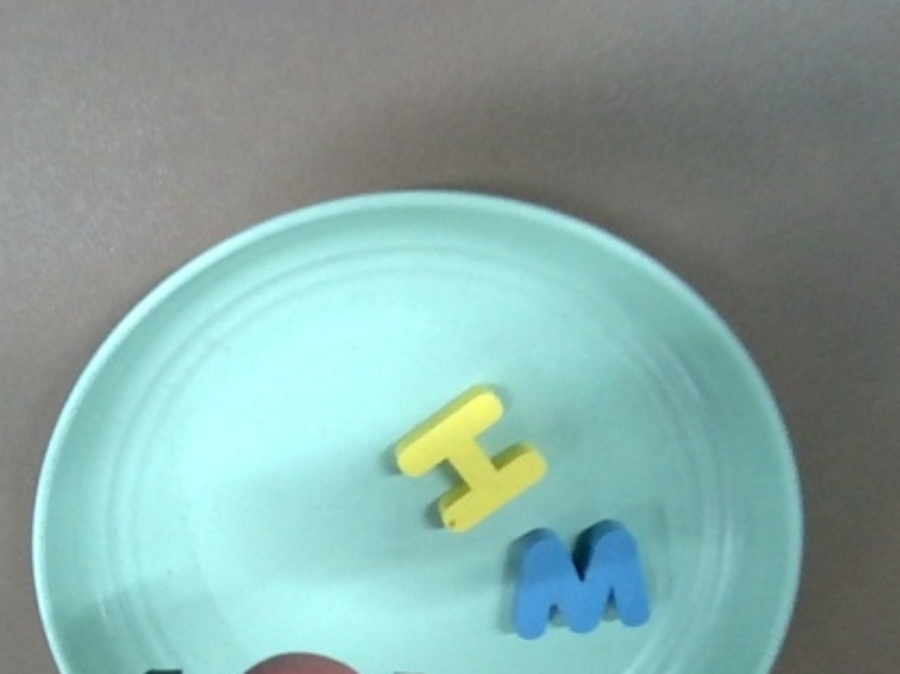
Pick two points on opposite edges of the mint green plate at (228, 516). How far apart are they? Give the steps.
True size: about 19.1 cm
Opposite edges: (59, 422), (799, 556)
Size in the image = sqrt((799 - 59)^2 + (556 - 422)^2) = 752 px
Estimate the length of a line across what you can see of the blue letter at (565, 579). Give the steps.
True size: about 3.5 cm
Opposite edges: (518, 586), (642, 570)
Size in the image = sqrt((642 - 518)^2 + (586 - 570)^2) = 125 px
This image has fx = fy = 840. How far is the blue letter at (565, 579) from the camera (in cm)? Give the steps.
Depth = focal length * true size / size in the image = 840 * 3.5 / 125 = 23.5 cm
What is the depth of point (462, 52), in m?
0.206
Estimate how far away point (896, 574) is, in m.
0.246
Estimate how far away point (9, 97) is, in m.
0.210
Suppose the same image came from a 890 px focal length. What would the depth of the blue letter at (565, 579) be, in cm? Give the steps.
Depth = focal length * true size / size in the image = 890 * 3.5 / 125 = 24.9 cm
